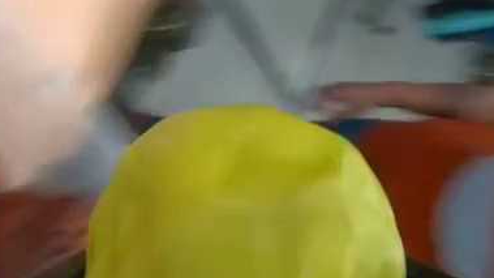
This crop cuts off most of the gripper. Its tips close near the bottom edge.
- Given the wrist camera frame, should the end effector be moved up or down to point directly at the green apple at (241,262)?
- up
